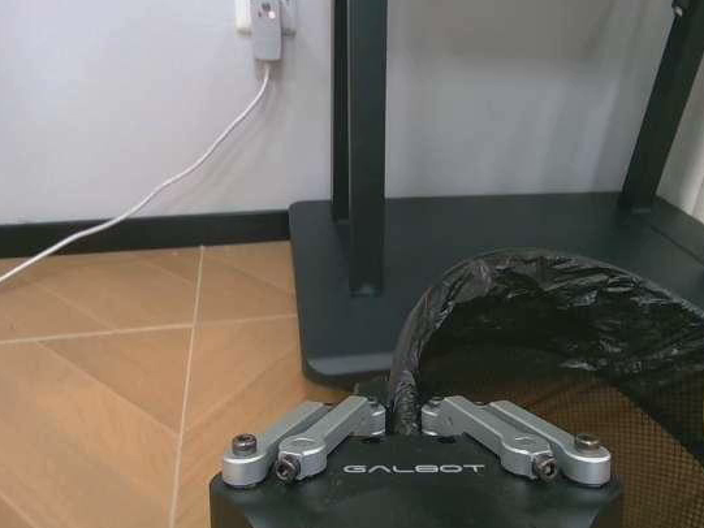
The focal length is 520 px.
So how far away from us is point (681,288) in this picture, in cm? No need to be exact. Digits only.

68

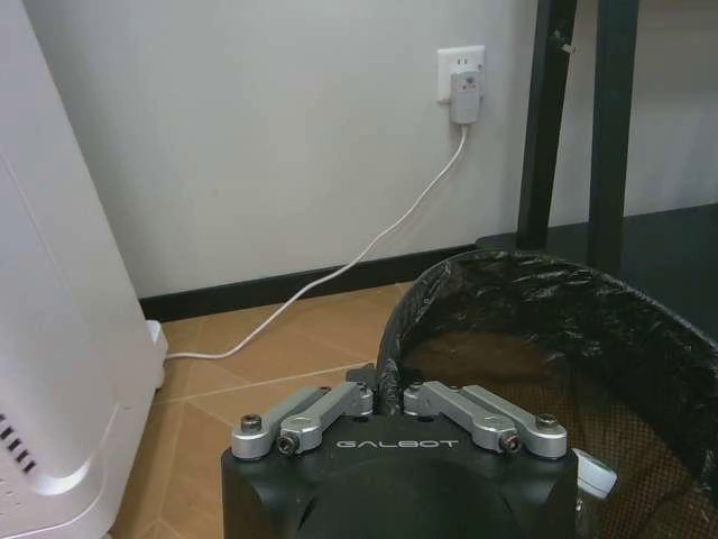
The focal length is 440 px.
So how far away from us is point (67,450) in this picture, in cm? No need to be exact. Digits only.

40

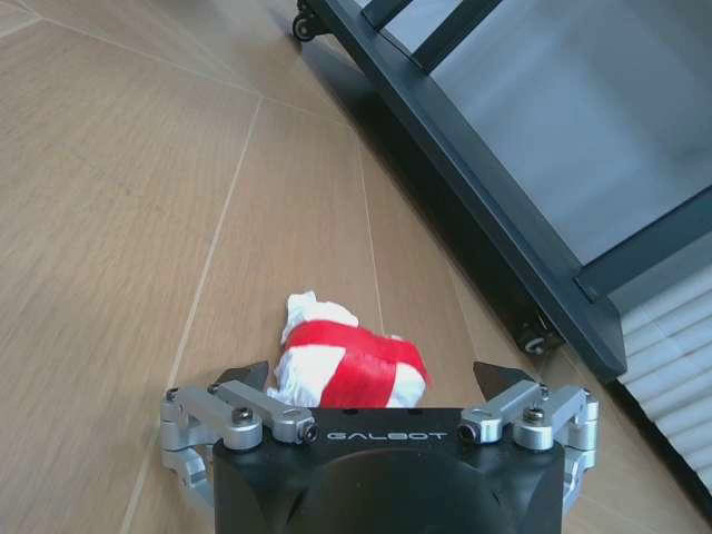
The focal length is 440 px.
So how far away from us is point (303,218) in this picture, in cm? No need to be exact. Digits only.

34

